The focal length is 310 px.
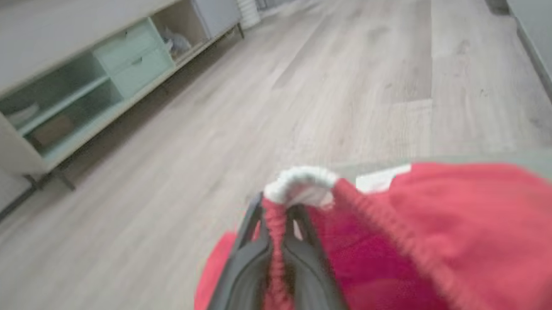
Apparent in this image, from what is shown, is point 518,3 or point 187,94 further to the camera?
point 187,94

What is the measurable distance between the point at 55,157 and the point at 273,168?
1.048 meters

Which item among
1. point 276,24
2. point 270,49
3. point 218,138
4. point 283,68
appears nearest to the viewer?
point 218,138

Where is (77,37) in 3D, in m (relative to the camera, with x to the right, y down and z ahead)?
(-1.182, -0.703, 1.848)

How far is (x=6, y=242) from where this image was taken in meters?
1.260

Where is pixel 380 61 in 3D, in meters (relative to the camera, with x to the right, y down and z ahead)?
(0.459, -0.409, 1.382)

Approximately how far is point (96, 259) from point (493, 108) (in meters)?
1.283

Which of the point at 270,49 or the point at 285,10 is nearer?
the point at 270,49

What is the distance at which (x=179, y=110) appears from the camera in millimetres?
1807

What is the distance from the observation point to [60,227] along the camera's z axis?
1.193 meters

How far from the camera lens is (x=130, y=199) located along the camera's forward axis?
1179 millimetres

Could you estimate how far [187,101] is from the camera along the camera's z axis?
1901mm

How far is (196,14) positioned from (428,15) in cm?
152.7

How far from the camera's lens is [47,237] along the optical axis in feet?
3.852

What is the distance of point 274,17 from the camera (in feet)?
9.836

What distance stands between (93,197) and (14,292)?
1.489 ft

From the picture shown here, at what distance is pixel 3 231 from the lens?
136.4 cm

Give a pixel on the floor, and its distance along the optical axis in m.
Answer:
[313,93], 1.369 m
